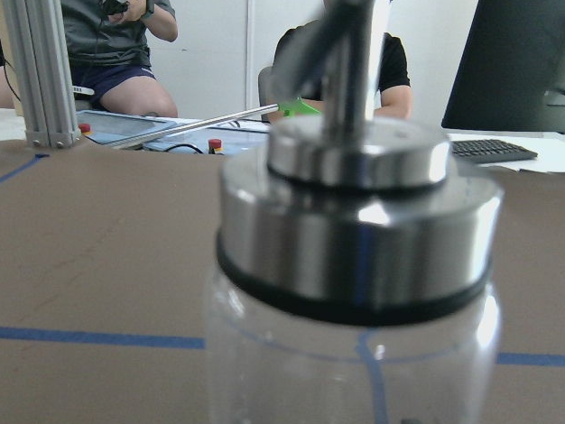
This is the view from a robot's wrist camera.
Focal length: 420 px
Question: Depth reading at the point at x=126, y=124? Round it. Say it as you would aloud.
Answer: One hundred six centimetres

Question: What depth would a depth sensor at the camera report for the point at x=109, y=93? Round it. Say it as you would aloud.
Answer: One hundred forty-seven centimetres

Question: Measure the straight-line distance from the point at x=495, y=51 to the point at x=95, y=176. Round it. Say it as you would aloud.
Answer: Sixty-three centimetres

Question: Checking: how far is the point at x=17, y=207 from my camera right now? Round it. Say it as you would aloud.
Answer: Forty-three centimetres

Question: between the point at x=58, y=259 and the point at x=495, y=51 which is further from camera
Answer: The point at x=495, y=51

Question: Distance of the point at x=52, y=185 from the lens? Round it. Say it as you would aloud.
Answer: Forty-nine centimetres

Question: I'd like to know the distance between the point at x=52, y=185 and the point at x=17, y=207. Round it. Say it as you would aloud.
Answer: Six centimetres

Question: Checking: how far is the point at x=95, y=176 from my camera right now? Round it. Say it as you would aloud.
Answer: Fifty-two centimetres

